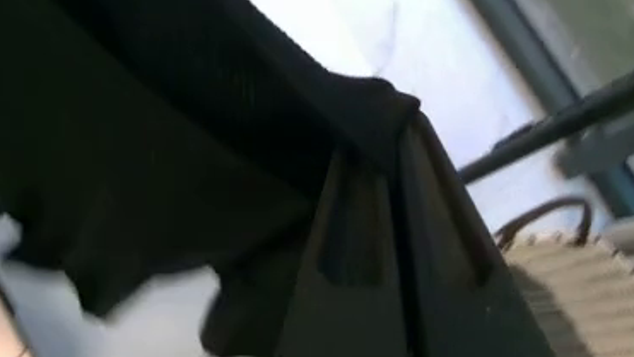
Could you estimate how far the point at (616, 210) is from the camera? About 1.36 m.
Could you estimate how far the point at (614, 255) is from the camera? About 0.71 m.
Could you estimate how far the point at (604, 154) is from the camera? About 1.23 m.
